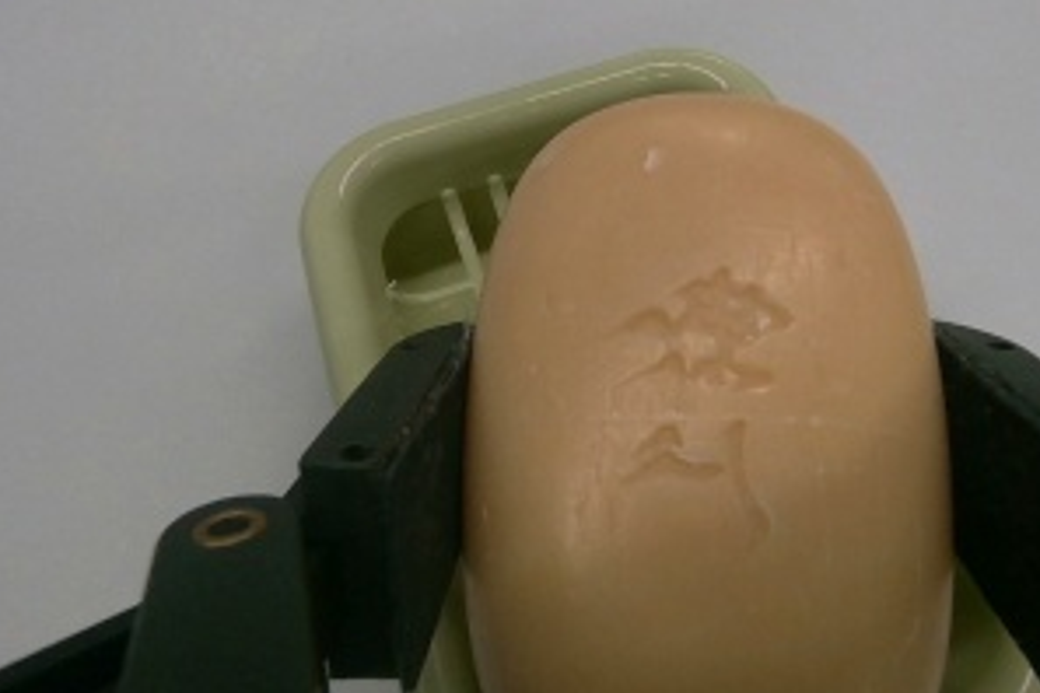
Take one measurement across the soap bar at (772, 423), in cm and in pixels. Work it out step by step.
Physical span ~ 5.2 cm
Edge pixels: (470, 423), (943, 423)
Span in the image = 943 - 470 = 473 px
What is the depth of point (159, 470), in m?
0.137
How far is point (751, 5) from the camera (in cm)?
18.5
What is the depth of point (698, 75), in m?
0.135
